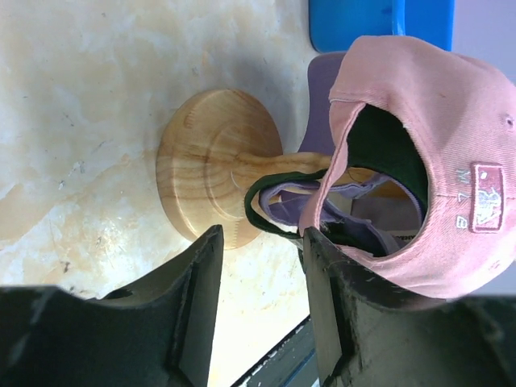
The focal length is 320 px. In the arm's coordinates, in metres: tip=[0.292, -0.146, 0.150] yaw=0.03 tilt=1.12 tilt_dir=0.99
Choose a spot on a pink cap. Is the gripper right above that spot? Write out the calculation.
Pink cap: pixel (454, 102)
Spot straight below the gripper: (126, 215)
Gap right in the picture ≈ 0.063 m
Gap up in the picture ≈ 0.062 m
Picture right, in the arm's axes = (cos(yaw), sin(yaw)) = (cos(0.03), sin(0.03)) = (1.000, 0.030)
Picture up, in the arm's axes = (-sin(yaw), cos(yaw)) = (-0.030, 1.000)
Move = gap right * picture right + gap up * picture up = 0.063 * (1.000, 0.030) + 0.062 * (-0.030, 1.000) = (0.061, 0.064) m
Goal = tip + move = (0.292, -0.146) + (0.061, 0.064) = (0.353, -0.082) m
Distance to move = sqrt(0.061^2 + 0.064^2) = 0.088 m
Lined up (within 0.02 m)? 0.088 >= 0.02, so no
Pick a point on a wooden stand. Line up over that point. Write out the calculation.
Wooden stand: pixel (221, 143)
Spot straight below the gripper: (126, 215)
Gap right in the picture ≈ 0.075 m
Gap up in the picture ≈ 0.059 m
Picture right, in the arm's axes = (cos(yaw), sin(yaw)) = (cos(0.03), sin(0.03)) = (1.000, 0.030)
Picture up, in the arm's axes = (-sin(yaw), cos(yaw)) = (-0.030, 1.000)
Move = gap right * picture right + gap up * picture up = 0.075 * (1.000, 0.030) + 0.059 * (-0.030, 1.000) = (0.073, 0.061) m
Goal = tip + move = (0.292, -0.146) + (0.073, 0.061) = (0.365, -0.085) m
Distance to move = sqrt(0.073^2 + 0.061^2) = 0.095 m
Lined up before the move (within 0.02 m)? 0.095 >= 0.02, so no
